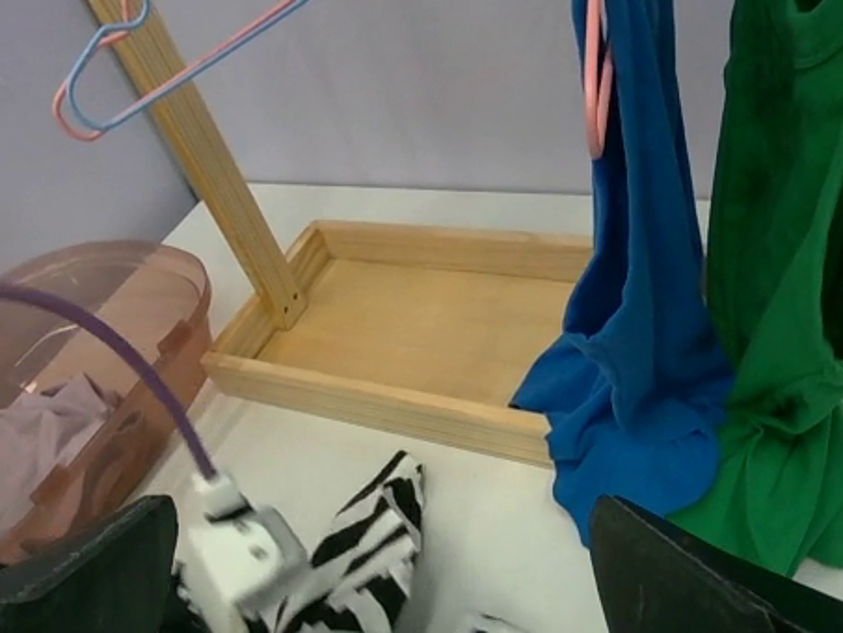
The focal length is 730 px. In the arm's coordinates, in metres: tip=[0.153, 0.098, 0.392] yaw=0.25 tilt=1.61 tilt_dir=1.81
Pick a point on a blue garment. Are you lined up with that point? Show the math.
Blue garment: at (635, 377)
Going straight down, the gripper lands: below the image
Error right in the image ≈ 0.091 m
Error up in the image ≈ 0.239 m
Image right, in the arm's axes = (cos(yaw), sin(yaw)) = (cos(0.25), sin(0.25)) = (0.969, 0.247)
Image up, in the arm's axes = (-sin(yaw), cos(yaw)) = (-0.247, 0.969)
Move = error right × image right + error up × image up = 0.091 × (0.969, 0.247) + 0.239 × (-0.247, 0.969) = (0.029, 0.254) m
Goal = tip + move = (0.153, 0.098) + (0.029, 0.254) = (0.182, 0.352) m
Distance to move = √(0.029² + 0.254²) = 0.256 m
Lined up (within 0.02 m)? 0.256 ≥ 0.02, so no
